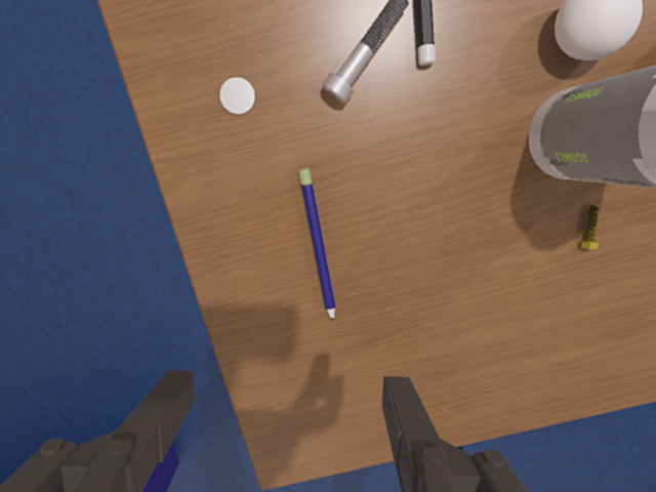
Operator: Camera-to-point <592, 420> range?
Robot: The camera is 118.0 cm from point <592, 420>.
Operator: Say the depth of the pen at <317, 240>.
Robot: 28.4 cm from the camera.
Operator: How far back from the lens is the ball at <596, 27>?
Robot: I'd estimate 23.0 cm.
Operator: How far from the camera would you say the bolt at <364, 51> is?
Robot: About 25.2 cm from the camera.
Operator: which of point <162, 234> and the coin at <237, 95> does the camera see from farther away
Robot: I think point <162, 234>.
Operator: What's the depth of point <642, 59> in this frame?
Robot: About 27.0 cm from the camera.
Operator: how far away is point <150, 363> from the camera in this shot
Robot: Estimated at 112.0 cm.
